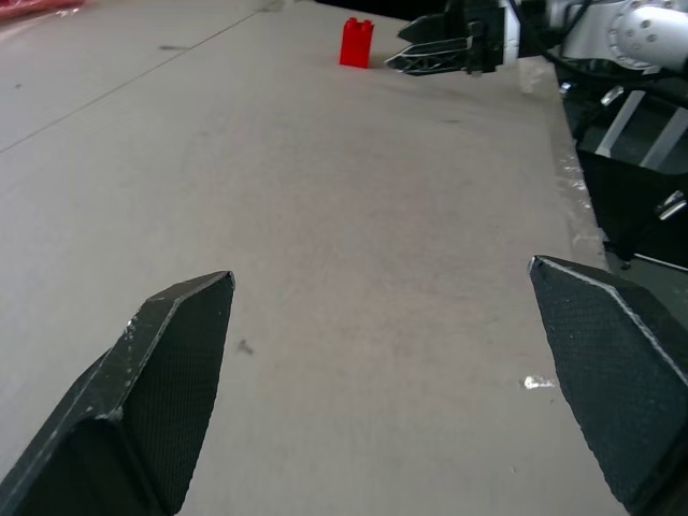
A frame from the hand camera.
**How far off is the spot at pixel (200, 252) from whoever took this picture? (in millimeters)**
It's 222 millimeters away.

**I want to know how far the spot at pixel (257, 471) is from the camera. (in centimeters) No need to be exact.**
It's roughly 15 centimeters from the lens.

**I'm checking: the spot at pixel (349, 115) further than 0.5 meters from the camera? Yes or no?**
no

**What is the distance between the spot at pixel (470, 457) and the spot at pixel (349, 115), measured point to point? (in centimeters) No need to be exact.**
My estimate is 29 centimeters.

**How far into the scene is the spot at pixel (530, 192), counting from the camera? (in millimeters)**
303 millimeters or so.

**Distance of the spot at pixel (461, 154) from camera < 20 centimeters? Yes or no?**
no

